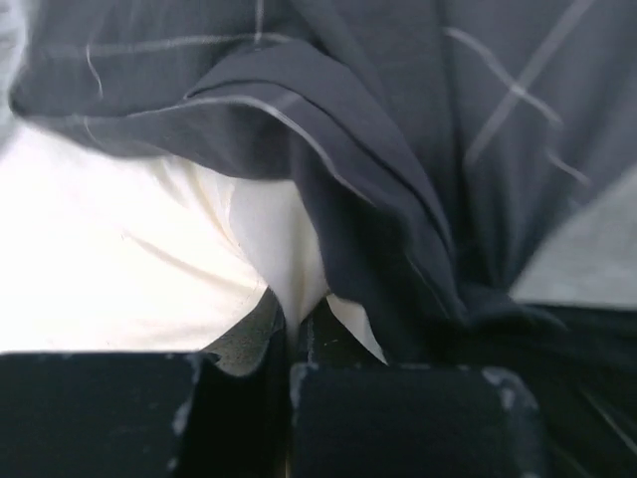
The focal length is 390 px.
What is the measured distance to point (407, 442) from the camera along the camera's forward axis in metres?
0.03

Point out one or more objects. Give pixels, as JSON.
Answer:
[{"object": "pillowcase", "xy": [398, 149]}, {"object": "pillow", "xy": [120, 270]}]

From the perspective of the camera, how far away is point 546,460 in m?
0.03

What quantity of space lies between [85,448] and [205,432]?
0.01 m

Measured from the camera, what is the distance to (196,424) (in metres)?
0.04

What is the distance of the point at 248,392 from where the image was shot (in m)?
0.05

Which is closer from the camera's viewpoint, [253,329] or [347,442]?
[347,442]

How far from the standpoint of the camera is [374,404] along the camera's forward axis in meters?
0.03

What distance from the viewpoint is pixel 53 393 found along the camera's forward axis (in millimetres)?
32

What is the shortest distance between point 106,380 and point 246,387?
0.057 ft

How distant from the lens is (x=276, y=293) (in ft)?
0.41

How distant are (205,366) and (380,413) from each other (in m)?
0.02

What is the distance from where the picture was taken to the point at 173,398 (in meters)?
0.03

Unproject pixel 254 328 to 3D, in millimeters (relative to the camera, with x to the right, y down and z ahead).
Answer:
(-15, 21, 95)

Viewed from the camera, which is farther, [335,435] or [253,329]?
[253,329]

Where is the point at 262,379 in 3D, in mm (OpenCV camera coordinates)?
(-8, 21, 60)
